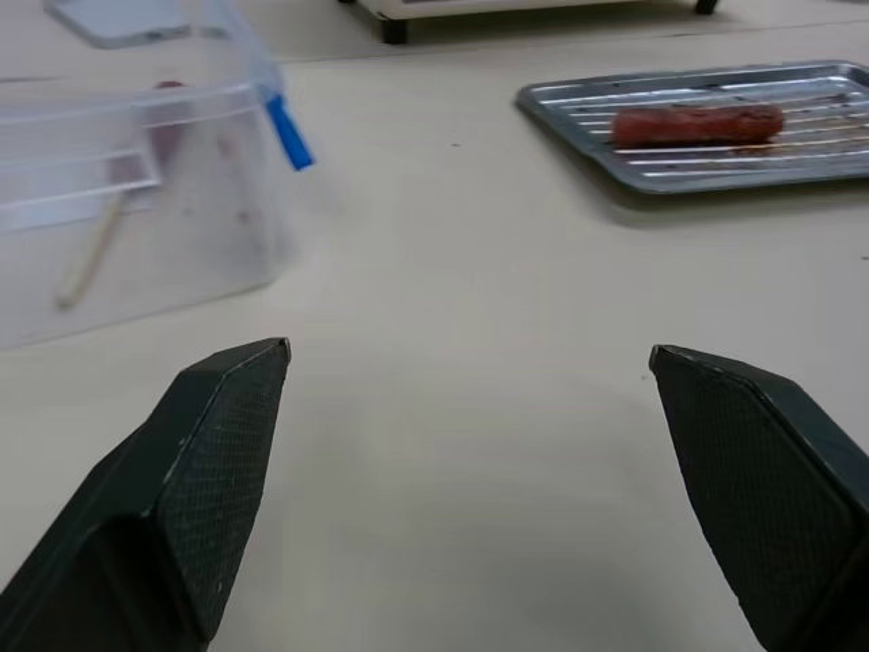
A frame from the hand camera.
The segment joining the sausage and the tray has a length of 7cm.
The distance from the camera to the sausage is 25cm.
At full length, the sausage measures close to 8cm.
